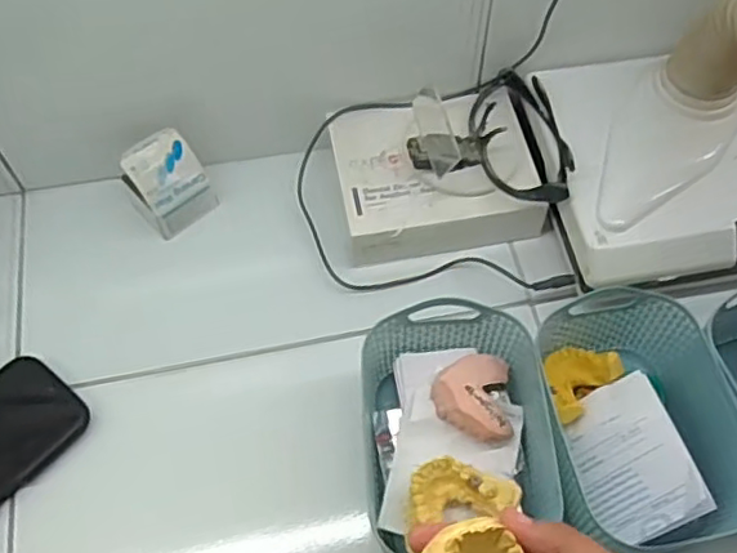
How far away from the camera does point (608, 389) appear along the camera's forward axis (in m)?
0.51

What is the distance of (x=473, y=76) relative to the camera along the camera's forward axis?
0.63 m

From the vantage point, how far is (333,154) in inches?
24.34

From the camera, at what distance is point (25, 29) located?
2.090ft

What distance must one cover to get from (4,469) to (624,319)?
45.0 cm

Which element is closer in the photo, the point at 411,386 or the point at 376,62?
the point at 411,386

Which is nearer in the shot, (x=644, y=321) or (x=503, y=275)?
(x=644, y=321)

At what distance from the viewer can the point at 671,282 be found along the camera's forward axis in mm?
551

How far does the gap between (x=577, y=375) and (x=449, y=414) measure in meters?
0.11

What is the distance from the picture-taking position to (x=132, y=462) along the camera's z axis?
1.894 ft

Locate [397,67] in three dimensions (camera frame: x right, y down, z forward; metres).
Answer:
(0.026, -0.179, 0.639)

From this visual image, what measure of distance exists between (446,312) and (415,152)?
0.14 m

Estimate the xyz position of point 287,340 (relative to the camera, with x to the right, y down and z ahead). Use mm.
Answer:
(-69, 56, 646)

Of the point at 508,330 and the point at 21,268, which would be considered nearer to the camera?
the point at 508,330

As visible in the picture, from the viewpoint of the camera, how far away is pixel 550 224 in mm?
615

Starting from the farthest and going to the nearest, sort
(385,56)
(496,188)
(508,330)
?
(385,56) → (496,188) → (508,330)

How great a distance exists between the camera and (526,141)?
630 millimetres

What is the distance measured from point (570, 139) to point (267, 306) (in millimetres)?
288

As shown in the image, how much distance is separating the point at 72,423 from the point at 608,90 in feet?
1.59

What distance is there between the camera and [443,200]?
1.937ft

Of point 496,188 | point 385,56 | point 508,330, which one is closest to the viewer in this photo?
point 508,330

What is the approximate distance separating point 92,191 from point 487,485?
41.9 cm

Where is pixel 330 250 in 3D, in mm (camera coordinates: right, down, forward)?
(-30, -21, 612)
